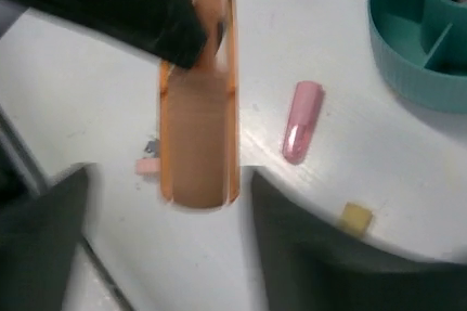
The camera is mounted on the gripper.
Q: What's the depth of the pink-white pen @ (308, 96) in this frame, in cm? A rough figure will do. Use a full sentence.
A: The pink-white pen @ (308, 96) sits 44 cm from the camera.
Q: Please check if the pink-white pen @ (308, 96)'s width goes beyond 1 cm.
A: Yes
